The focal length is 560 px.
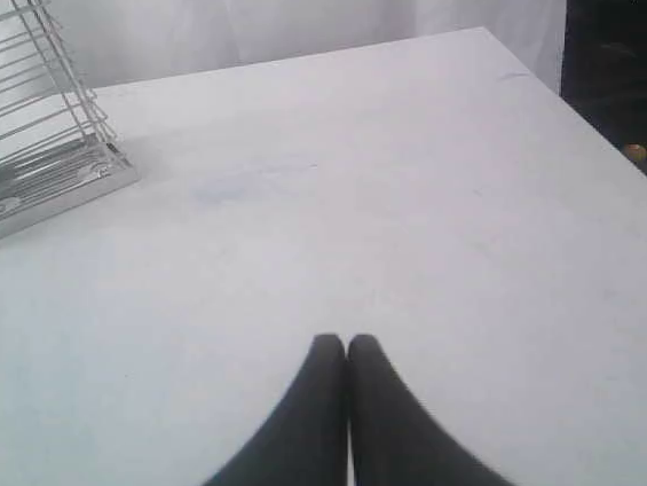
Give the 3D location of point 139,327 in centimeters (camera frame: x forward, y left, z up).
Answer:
(35.5, 11.4, -5.2)

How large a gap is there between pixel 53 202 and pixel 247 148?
0.170 m

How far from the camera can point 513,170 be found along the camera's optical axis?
0.431 m

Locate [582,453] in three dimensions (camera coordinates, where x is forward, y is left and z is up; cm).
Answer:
(25.4, -11.5, -9.3)

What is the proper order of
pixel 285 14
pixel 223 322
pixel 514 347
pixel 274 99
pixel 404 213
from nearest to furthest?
pixel 514 347 < pixel 223 322 < pixel 404 213 < pixel 274 99 < pixel 285 14

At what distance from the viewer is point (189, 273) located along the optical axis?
388 mm

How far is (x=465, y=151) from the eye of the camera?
0.460 meters

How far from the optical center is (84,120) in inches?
23.99

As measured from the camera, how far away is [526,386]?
283 millimetres

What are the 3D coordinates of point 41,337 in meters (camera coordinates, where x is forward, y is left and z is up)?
(0.359, 0.175, -0.059)

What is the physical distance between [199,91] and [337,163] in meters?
0.245

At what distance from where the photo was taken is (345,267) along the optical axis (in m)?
0.370

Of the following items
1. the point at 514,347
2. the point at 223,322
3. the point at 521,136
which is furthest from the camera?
the point at 521,136

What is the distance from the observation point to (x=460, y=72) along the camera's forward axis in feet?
1.919

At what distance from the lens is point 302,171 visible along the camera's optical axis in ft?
1.544

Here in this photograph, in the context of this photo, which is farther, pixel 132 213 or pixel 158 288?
pixel 132 213

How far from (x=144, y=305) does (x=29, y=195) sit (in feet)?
0.694

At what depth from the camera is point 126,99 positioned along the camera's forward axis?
2.116ft

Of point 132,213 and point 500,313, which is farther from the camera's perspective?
point 132,213

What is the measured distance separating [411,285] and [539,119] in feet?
0.766

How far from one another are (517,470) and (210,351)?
0.174 m

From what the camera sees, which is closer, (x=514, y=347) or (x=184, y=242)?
(x=514, y=347)

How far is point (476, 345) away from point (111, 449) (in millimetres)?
196
